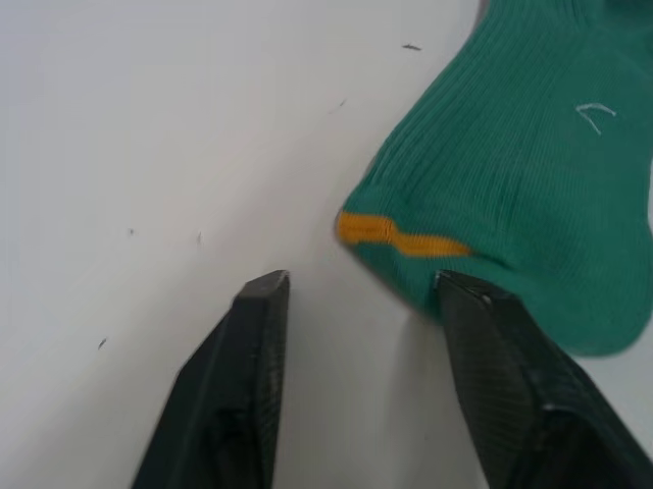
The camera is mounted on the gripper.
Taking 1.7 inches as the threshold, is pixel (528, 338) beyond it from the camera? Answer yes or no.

Yes

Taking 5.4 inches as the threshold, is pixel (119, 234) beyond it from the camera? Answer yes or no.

No

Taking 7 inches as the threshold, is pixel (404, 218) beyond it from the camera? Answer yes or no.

No

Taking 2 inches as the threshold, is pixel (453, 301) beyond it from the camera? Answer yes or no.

Yes

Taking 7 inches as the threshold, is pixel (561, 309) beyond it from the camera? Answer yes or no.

No

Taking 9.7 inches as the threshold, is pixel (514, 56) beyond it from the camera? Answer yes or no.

No

